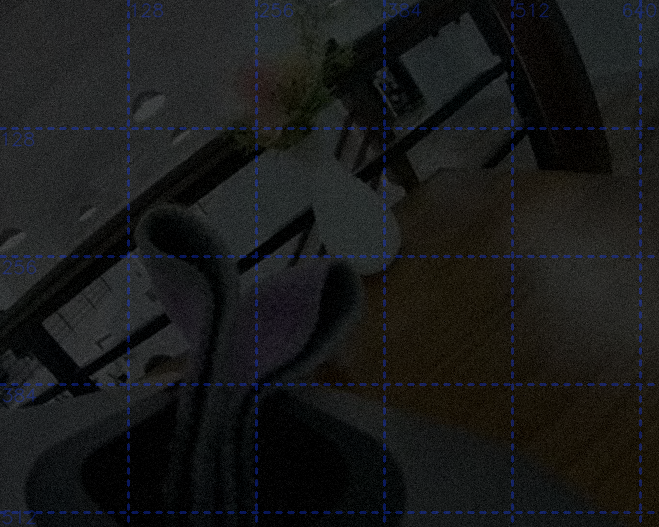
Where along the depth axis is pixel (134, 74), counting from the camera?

3.60 m

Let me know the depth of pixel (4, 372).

3.14 m

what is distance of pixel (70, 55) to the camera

2.33 m

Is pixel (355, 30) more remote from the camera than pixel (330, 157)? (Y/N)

Y

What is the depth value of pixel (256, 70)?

0.26 m

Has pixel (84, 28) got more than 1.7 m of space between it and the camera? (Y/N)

Y

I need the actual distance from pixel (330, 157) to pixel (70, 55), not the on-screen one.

4.71 m

